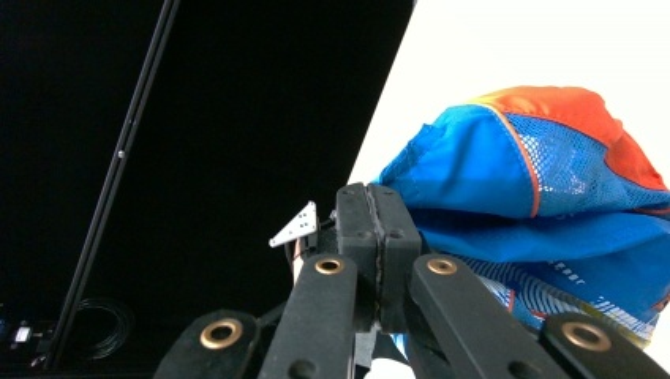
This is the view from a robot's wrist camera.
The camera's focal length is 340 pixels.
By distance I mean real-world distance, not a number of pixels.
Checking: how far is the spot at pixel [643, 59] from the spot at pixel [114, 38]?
119.8 cm.

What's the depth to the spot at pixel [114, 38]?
99.6 cm.

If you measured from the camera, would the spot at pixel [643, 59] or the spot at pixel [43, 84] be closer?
The spot at pixel [643, 59].

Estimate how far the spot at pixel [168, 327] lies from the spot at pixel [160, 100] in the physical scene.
89.0 cm.

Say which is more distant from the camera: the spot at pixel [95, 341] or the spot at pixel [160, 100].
The spot at pixel [95, 341].

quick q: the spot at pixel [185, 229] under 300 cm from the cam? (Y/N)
Y.

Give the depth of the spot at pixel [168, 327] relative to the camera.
136.8 cm.

